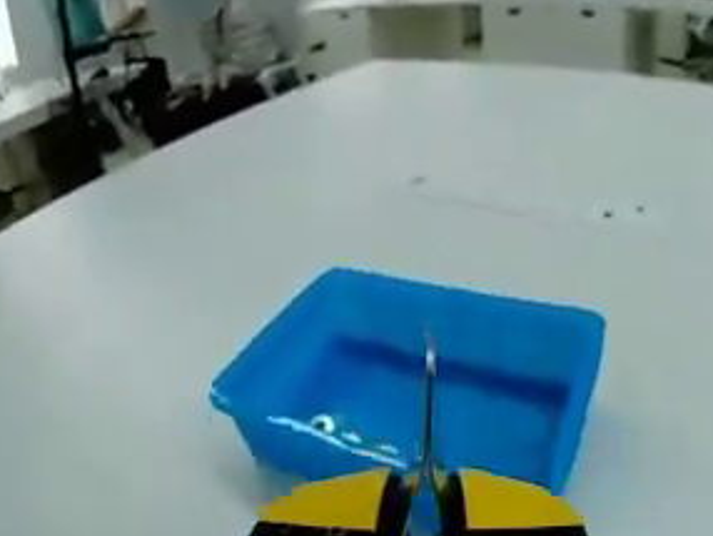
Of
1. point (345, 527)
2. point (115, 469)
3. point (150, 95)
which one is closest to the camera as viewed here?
point (345, 527)

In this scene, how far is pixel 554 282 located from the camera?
357mm

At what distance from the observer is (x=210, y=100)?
2159 millimetres

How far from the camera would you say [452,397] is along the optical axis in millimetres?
284

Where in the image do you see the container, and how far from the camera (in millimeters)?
(365, 360), 321 millimeters

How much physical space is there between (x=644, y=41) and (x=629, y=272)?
2.701 meters

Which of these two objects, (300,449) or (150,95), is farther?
(150,95)

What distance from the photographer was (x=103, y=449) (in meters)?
0.284

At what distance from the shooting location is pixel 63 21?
1450 mm

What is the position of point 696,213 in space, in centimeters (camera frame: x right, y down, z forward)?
(30.5, -4.4, 40.2)

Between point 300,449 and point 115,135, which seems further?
point 115,135

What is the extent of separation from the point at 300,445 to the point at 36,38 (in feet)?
15.390

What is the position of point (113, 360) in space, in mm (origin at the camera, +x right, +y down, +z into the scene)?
(-180, 71, 358)

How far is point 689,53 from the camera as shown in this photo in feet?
11.167

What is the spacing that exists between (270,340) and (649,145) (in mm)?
500

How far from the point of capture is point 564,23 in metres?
2.218

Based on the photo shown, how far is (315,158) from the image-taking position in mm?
641

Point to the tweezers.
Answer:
(430,390)

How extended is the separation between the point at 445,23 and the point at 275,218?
3.511 meters
